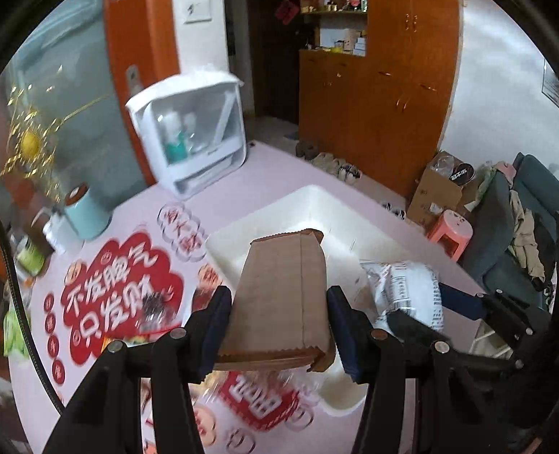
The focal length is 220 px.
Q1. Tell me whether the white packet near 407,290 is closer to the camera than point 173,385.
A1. No.

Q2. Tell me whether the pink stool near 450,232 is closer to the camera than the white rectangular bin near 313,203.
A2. No.

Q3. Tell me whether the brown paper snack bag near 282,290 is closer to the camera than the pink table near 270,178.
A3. Yes.

